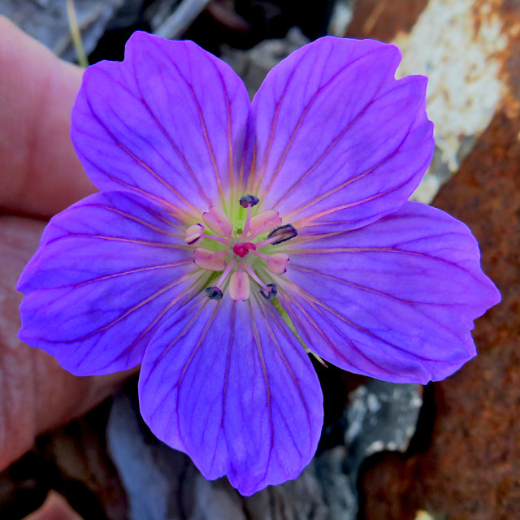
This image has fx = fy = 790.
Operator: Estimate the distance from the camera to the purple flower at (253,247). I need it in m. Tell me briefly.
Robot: About 0.064 metres.
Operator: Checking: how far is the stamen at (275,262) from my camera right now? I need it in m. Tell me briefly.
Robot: 0.065 metres from the camera.
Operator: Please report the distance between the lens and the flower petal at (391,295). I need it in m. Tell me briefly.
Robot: The camera is 0.061 metres from the flower petal at (391,295).
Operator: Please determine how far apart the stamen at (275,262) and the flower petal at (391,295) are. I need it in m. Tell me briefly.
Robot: I'd say 0.010 metres.
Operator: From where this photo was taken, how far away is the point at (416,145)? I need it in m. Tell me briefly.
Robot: About 0.059 metres from the camera.
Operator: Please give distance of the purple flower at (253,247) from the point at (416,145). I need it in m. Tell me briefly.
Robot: Best guess: 0.015 metres.
